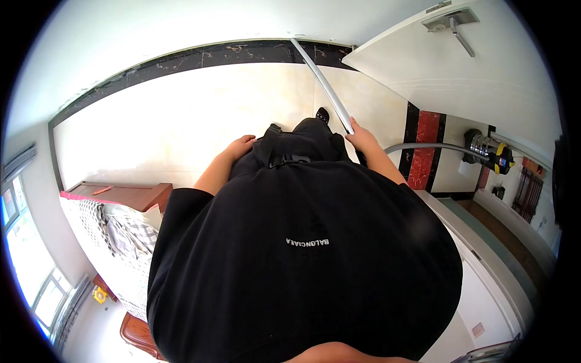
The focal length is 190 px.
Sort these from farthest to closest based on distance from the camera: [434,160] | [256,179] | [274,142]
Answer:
1. [434,160]
2. [274,142]
3. [256,179]

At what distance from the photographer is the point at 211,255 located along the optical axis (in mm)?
193

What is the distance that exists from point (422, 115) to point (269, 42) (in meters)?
1.34

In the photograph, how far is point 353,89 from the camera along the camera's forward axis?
42.80 inches

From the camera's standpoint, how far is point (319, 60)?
1044 mm

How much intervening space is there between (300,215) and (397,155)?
1.46 metres

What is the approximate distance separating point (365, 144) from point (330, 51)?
937mm

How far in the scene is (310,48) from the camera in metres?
1.00

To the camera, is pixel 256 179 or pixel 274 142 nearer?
pixel 256 179

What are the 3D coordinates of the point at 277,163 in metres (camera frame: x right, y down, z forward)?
(-0.014, -0.039, 0.380)

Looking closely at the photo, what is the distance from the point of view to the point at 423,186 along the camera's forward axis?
1.45 metres

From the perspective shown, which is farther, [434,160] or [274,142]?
[434,160]

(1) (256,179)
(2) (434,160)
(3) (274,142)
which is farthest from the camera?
(2) (434,160)

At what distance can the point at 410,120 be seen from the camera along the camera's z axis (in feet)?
3.92

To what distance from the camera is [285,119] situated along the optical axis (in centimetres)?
121.2

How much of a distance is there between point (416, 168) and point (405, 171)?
0.12m

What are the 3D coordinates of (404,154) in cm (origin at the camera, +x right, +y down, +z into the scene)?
(101.8, -23.2, 131.8)

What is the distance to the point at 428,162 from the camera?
1356 millimetres

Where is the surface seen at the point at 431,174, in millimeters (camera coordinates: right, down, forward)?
(1439, -73, 1381)

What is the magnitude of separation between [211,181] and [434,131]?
5.834ft

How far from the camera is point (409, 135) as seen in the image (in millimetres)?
1246

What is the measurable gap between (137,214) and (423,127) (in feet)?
7.55
